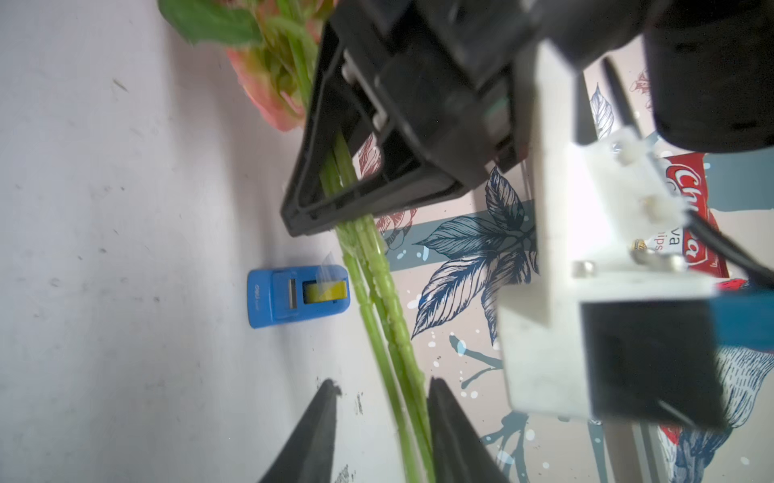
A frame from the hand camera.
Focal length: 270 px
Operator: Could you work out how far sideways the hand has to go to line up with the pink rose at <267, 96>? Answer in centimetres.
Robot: left: 6.1
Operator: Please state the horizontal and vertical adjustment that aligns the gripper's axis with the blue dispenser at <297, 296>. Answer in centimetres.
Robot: left: 9.0; down: 8.2
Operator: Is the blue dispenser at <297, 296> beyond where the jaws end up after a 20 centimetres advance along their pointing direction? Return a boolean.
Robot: false
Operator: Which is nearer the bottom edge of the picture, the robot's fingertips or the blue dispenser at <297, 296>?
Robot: the robot's fingertips
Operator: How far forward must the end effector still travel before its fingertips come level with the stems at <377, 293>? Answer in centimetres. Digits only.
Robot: 3.0
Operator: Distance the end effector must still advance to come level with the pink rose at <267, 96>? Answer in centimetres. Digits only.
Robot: 9.0
